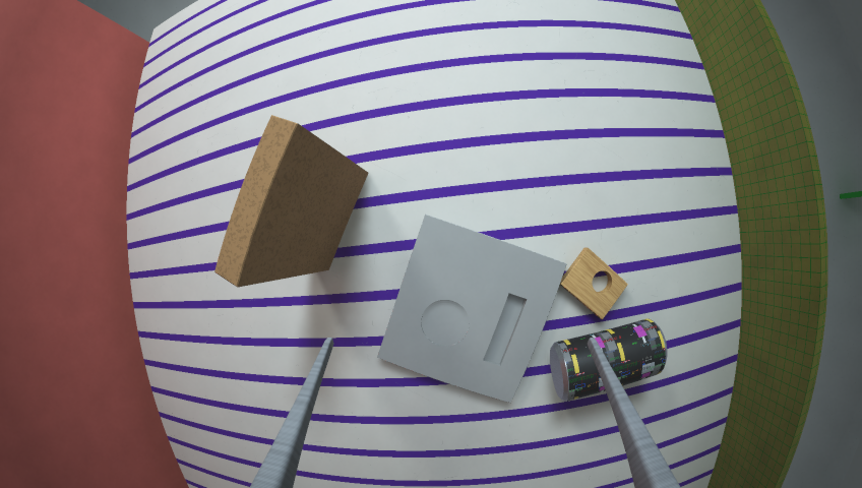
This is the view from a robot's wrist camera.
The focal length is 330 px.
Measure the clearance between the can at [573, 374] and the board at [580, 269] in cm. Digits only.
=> 1.3
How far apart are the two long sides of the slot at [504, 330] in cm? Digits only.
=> 2.1
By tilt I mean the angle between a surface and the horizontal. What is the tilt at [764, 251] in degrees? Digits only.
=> 90
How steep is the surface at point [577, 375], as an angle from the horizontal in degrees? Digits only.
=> 11
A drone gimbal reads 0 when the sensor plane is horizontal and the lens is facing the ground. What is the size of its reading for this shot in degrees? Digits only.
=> 6
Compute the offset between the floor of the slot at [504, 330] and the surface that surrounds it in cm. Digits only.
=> 0.8
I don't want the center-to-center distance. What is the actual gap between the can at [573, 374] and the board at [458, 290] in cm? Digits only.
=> 1.6
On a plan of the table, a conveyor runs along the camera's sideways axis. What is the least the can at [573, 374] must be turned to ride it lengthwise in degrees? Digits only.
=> 10
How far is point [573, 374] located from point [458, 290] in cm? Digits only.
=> 14.8
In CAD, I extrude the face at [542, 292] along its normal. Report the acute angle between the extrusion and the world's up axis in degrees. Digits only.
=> 0
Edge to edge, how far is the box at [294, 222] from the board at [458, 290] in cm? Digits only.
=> 8.1
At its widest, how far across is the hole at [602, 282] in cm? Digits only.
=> 2.5
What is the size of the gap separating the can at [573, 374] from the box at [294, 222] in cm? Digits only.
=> 26.2
